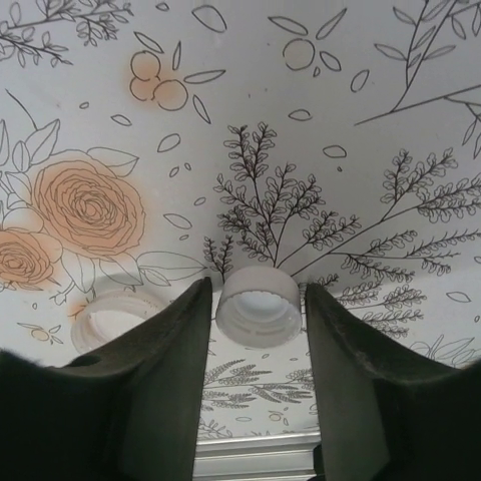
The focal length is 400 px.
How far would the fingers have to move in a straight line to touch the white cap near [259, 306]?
7 mm

